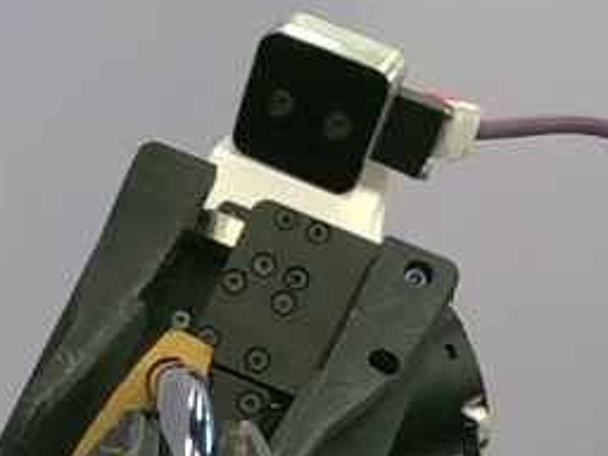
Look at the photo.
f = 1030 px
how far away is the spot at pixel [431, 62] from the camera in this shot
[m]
About 0.815m

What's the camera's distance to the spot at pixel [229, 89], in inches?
About 32.6in

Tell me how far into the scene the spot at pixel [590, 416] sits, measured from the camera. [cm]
About 83.8cm

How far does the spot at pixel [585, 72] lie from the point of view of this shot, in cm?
About 80.6cm

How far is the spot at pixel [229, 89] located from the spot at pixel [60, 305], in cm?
About 23.3cm

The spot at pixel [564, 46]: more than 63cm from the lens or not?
Yes

